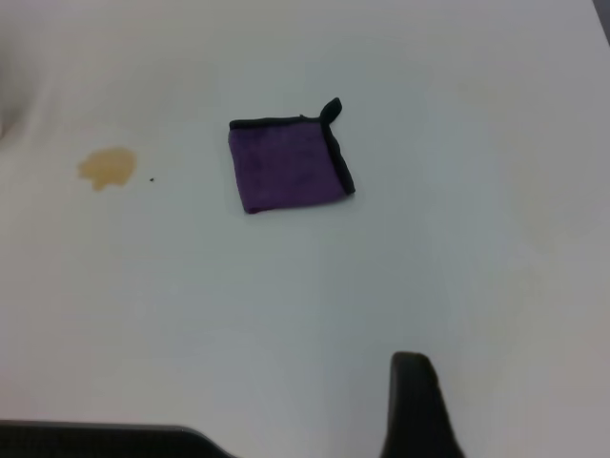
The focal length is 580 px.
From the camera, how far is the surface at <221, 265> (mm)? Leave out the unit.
535
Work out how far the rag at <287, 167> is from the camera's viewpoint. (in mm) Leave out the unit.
590
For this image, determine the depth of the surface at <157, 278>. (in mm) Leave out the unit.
528
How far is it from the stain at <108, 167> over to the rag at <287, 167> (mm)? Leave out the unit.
183
